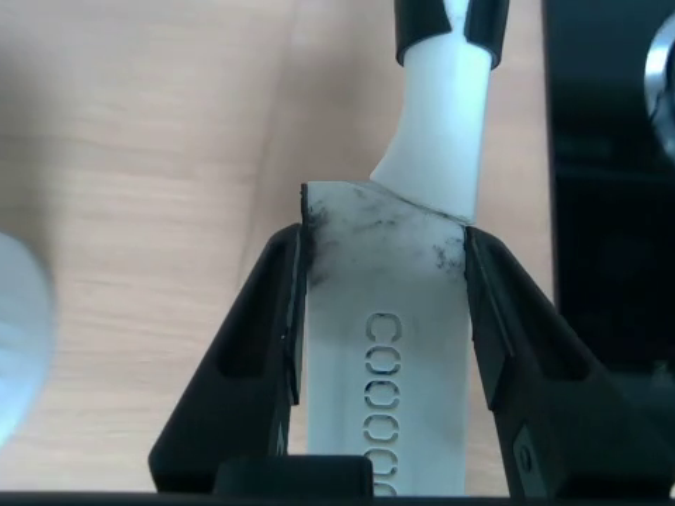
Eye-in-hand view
Pixel (594,312) is at a depth of 29.2 cm.
Pixel (161,399) and pixel (207,146) sit about 18.2 cm from each other.
In this image, the depth of pixel (161,399) is roughly 28.3 cm.
Pixel (38,446) appears at a camera distance of 27.4 cm.
